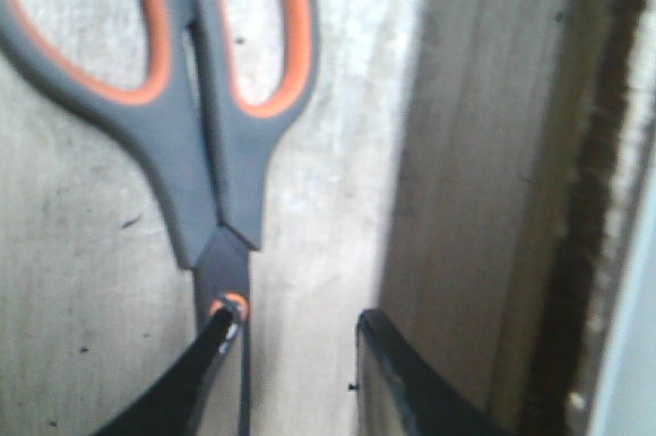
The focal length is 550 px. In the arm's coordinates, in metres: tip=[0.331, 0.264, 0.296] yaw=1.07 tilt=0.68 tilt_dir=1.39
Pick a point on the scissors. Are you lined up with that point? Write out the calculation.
Scissors: pixel (201, 154)
Spot straight below the gripper: (196, 286)
Error right in the image ≈ 0.003 m
Error up in the image ≈ 0.039 m
Image right, in the arm's axes = (cos(yaw), sin(yaw)) = (cos(1.07), sin(1.07)) = (0.480, 0.877)
Image up, in the arm's axes = (-sin(yaw), cos(yaw)) = (-0.877, 0.480)
Move = error right × image right + error up × image up = 0.003 × (0.480, 0.877) + 0.039 × (-0.877, 0.480) = (-0.033, 0.021) m
Goal = tip + move = (0.331, 0.264) + (-0.033, 0.021) = (0.298, 0.285) m
Length of the move = √((-0.033)² + 0.021²) = 0.039 m
Lined up (within 0.02 m)? 0.039 ≥ 0.02, so no
